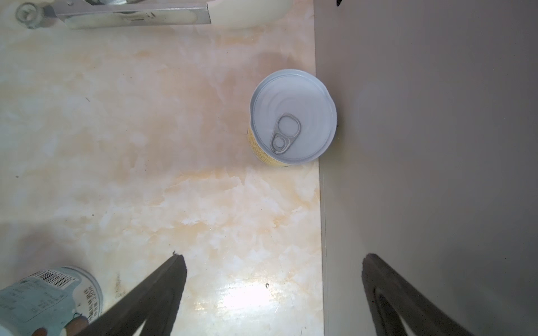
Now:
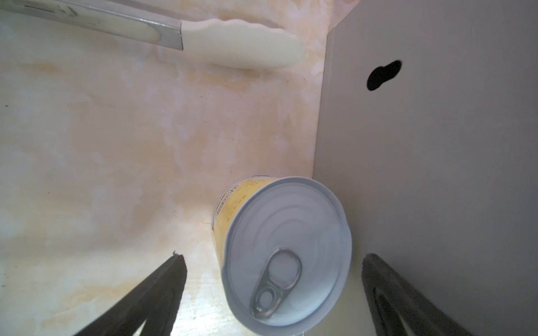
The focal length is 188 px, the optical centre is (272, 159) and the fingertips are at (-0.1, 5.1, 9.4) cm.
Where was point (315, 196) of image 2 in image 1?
[304, 81]
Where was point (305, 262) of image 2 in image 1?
[303, 123]
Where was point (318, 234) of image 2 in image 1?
[309, 105]
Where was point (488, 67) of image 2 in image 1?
out of view
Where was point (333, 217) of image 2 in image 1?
[319, 93]
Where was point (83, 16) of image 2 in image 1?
[158, 16]
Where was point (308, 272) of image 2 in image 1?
[307, 129]
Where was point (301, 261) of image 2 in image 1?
[300, 122]
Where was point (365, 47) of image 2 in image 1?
out of view
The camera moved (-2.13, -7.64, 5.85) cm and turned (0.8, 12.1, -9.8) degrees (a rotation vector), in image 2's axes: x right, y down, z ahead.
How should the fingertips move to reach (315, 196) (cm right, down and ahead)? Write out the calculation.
Same point in image 1: (304, 81)
Lens distortion: small, but non-square pixels can throw off triangulation
Depth by eye ≈ 10.4 cm
Right of the camera = (x - centre x) × depth / focal length = (315 - 272) × 10.4 / 188 = 2.4 cm
Down from the camera = (y - centre y) × depth / focal length = (196 - 159) × 10.4 / 188 = 2.0 cm
From the fingertips = (right, down, depth) - fingertips = (2.4, 2.0, 10.4) - (-0.1, 5.1, 9.4) = (2.5, -3.1, 1.0) cm
Between the fingers? no
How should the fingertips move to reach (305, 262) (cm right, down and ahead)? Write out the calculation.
Same point in image 1: (303, 123)
Lens distortion: small
With the camera's turn undone = (303, 123) rotated by (-0.8, -12.1, 9.8) degrees = (269, 129)
Disparity in y = 129 - 262 = -133 px
Pixels from centre = 129 - 159 = -30 px
Depth = (focal length × move down - pixels from centre × move ahead) / disparity = (188 × (-7.64) - (-30) × 5.85) / (-133) = (-1436.32 - (-175.5)) / (-133) = -1260.82 / (-133) = 9.5 cm
Right of the camera ≈ 1.7 cm
Down from the camera ≈ 4.9 cm
From the fingertips = (right, down, depth) - fingertips = (1.7, 4.9, 9.5) - (-0.1, 5.1, 9.4) = (1.8, -0.2, 0.1) cm
Between the fingers? yes
